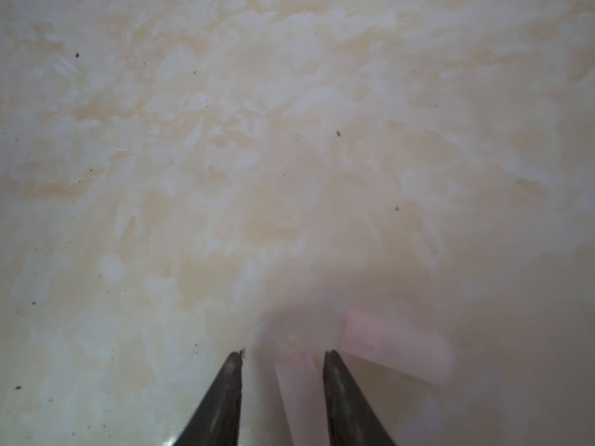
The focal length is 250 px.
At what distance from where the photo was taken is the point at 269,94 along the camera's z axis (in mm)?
139

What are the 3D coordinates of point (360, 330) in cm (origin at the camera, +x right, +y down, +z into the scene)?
(2.5, 4.1, 10.4)

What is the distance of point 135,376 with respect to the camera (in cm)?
11.1

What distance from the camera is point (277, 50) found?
0.479 feet

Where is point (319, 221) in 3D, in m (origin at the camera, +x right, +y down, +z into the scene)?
(0.010, 0.000, 0.118)

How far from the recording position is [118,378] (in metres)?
0.112

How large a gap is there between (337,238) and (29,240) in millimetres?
179

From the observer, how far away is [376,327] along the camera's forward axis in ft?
0.339

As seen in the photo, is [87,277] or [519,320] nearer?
[519,320]

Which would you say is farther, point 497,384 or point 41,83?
point 41,83

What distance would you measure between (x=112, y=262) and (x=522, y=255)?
7.41 inches

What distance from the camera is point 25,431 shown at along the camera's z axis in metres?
0.111

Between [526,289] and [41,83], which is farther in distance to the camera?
[41,83]

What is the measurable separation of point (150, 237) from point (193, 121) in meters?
0.067

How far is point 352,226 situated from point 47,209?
180 millimetres

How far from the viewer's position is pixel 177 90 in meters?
0.150

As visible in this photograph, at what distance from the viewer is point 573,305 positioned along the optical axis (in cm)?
9.7
